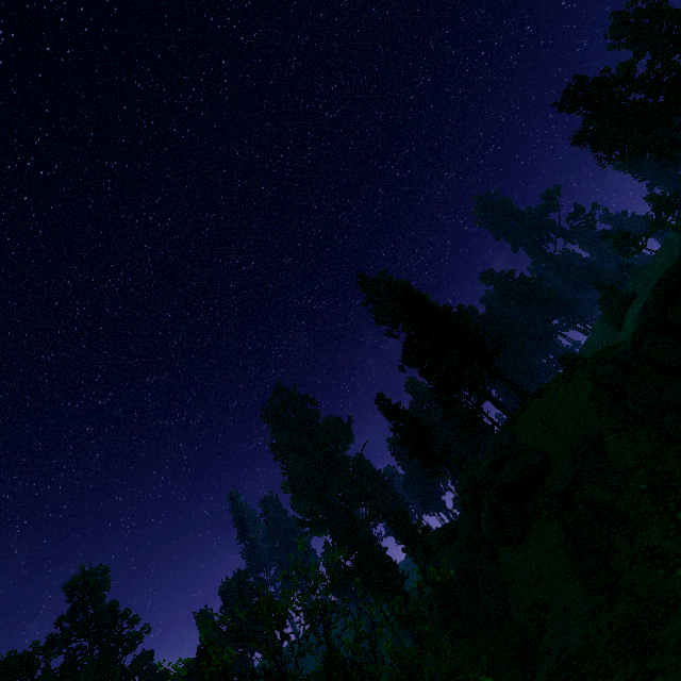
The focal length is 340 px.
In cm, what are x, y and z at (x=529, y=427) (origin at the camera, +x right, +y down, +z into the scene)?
(1204, 553, 2170)

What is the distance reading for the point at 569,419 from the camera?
1888cm

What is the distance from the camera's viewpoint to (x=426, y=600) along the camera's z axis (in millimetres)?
10039

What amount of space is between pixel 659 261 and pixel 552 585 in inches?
2485

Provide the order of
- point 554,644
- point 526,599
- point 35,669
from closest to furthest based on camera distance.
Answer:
point 554,644, point 526,599, point 35,669

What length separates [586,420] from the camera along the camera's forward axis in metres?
18.0

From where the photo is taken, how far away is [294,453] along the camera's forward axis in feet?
262

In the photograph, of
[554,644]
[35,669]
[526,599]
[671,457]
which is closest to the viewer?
[671,457]

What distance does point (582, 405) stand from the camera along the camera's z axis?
61.2ft

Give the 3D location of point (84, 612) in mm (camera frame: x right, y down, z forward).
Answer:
(-53173, 56489, 70750)

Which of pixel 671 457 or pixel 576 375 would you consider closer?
pixel 671 457

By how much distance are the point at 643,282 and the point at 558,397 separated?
53747 mm

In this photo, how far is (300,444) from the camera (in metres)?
79.5

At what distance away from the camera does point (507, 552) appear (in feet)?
75.9

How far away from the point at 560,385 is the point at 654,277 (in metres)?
51.1

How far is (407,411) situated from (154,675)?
92054mm

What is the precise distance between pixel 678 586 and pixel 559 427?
8436 mm

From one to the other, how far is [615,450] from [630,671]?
323 inches

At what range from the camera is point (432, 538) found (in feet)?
125

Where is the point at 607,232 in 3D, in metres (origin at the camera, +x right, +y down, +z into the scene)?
(53.97, -21.87, 68.94)

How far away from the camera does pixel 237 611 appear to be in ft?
30.7

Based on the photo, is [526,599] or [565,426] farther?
[526,599]

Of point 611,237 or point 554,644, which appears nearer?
point 554,644
